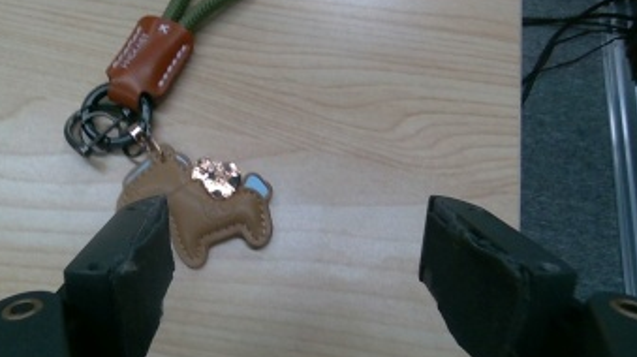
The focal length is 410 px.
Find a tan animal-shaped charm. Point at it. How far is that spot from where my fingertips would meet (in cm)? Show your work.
Where the fingertips would meet: pixel (296, 224), depth ≈ 11.2 cm
Tan animal-shaped charm: pixel (213, 218), depth ≈ 14.7 cm
Forward = object depth - fingertip depth = 14.7 - 11.2 = 3.5 cm
Right of the fingertips ≈ -2.7 cm
Down from the fingertips ≈ 0.0 cm
Distance = √(forward² + right² + down²) = √(3.5² + (-2.7)² + 0.0²) = 4.4 cm
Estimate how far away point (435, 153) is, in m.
0.164
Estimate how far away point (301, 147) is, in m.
0.163
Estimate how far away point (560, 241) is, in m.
0.828
